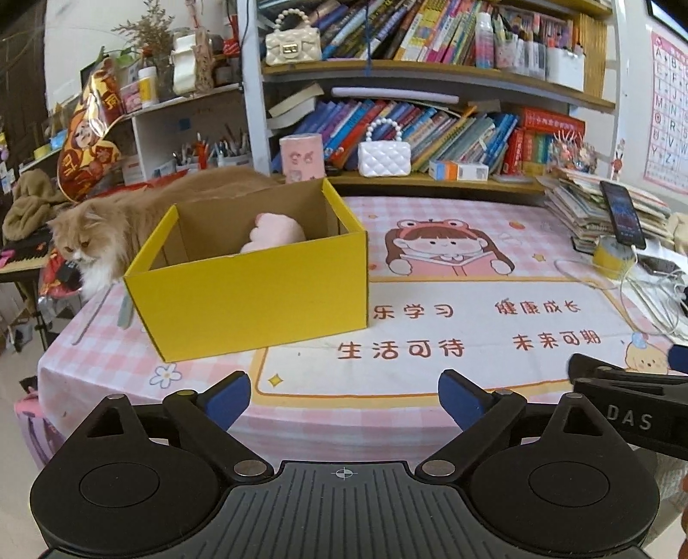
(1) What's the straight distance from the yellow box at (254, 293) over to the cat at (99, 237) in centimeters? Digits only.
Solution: 39
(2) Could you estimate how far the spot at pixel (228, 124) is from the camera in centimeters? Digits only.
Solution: 90
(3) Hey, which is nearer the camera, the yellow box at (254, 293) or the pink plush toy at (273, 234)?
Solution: yellow box
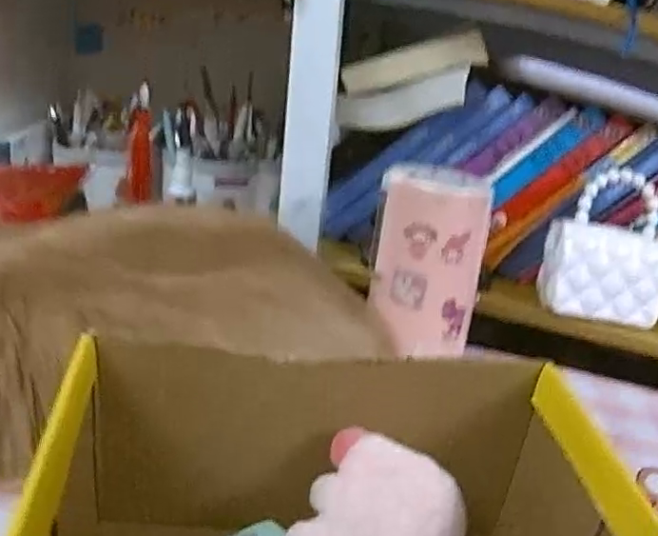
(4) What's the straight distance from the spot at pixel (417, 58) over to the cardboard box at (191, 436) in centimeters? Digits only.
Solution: 44
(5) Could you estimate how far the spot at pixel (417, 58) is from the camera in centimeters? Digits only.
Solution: 64
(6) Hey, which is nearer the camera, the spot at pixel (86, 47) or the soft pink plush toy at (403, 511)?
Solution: soft pink plush toy at (403, 511)
